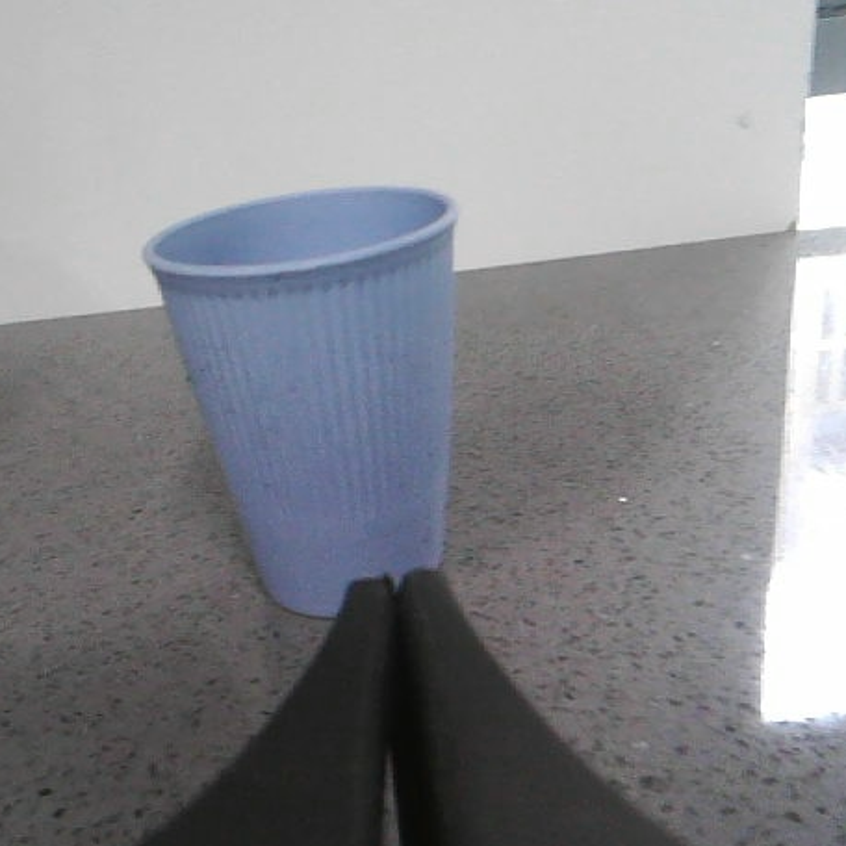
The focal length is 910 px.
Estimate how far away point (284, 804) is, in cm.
6.6
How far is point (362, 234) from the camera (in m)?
0.277
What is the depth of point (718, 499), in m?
0.296
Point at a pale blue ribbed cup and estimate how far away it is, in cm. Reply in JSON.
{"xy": [310, 301], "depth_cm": 20.9}
